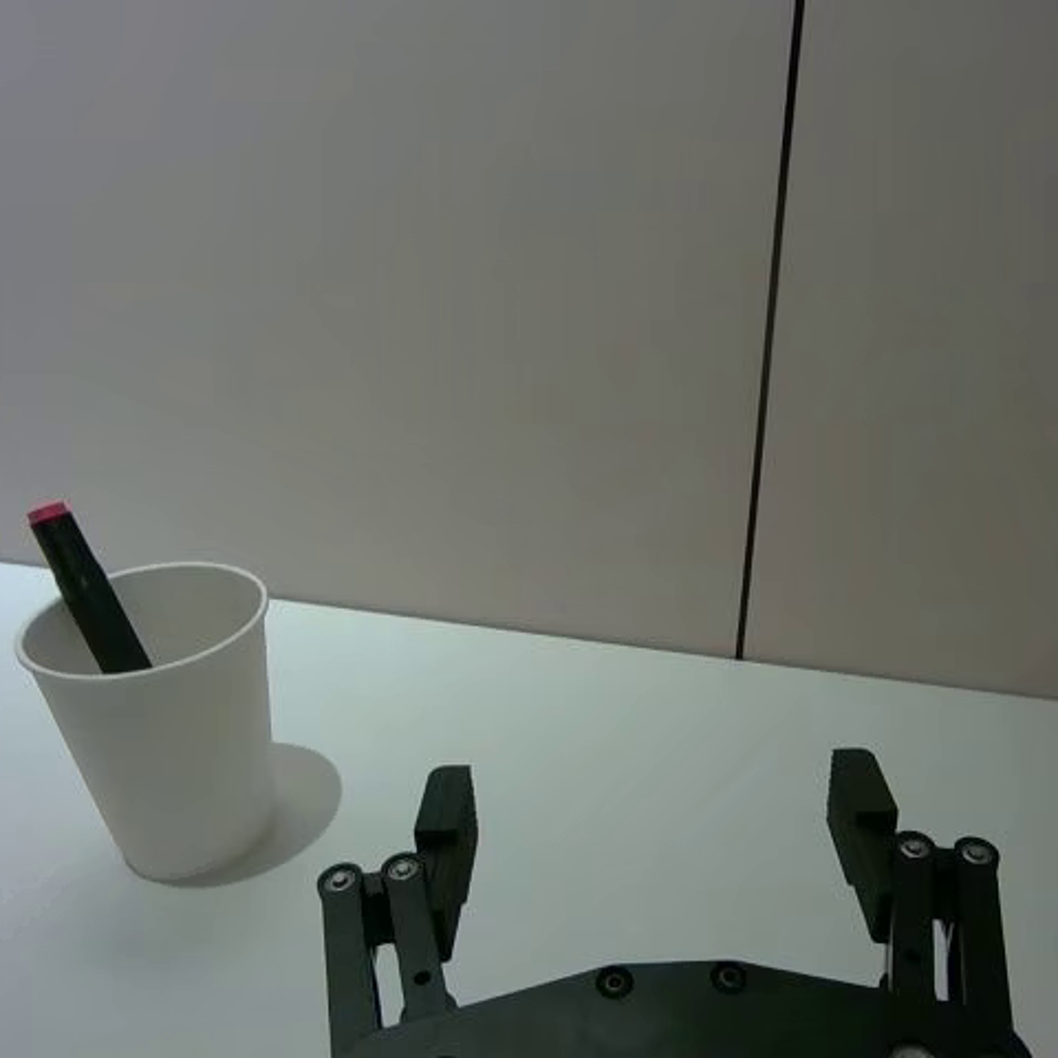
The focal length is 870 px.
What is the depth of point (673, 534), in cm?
50.3
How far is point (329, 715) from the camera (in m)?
0.47
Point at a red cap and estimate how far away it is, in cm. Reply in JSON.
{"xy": [49, 514], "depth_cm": 34.3}
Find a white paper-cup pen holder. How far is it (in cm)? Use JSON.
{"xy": [159, 717], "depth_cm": 31.6}
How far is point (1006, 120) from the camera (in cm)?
38.1
